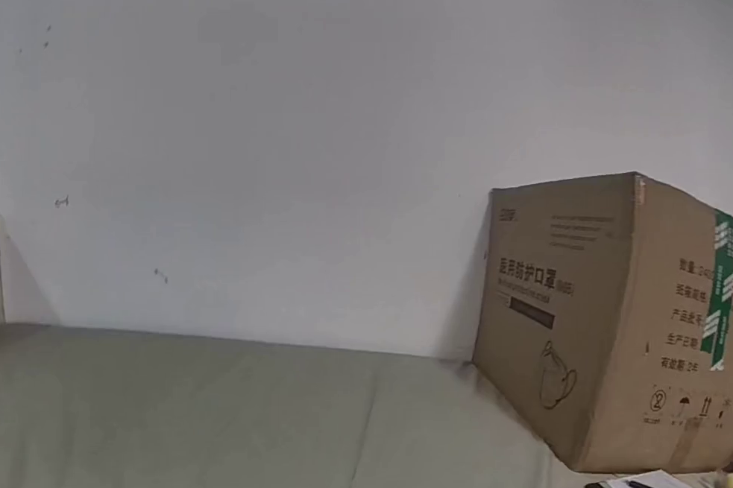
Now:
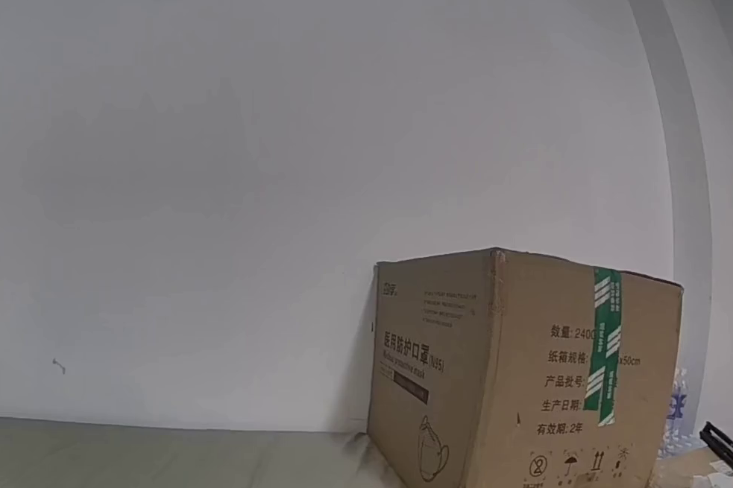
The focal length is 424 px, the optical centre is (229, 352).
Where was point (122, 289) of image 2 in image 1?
[232, 198]
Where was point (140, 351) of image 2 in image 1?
[249, 263]
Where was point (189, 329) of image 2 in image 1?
[301, 242]
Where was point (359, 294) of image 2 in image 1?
[471, 222]
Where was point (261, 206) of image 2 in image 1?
[378, 121]
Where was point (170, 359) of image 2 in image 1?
[280, 272]
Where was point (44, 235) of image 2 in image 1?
[148, 143]
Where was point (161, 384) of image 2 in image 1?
[269, 297]
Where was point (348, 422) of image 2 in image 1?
[455, 350]
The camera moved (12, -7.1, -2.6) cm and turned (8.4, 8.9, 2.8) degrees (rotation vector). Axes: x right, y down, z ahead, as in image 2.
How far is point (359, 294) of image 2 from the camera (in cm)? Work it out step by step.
Match in image 1: (471, 222)
Lens distortion: too large to triangulate
Estimated depth ≈ 116.7 cm
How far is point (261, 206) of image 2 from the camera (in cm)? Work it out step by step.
Match in image 1: (378, 121)
Lens distortion: too large to triangulate
Estimated depth ≈ 113.4 cm
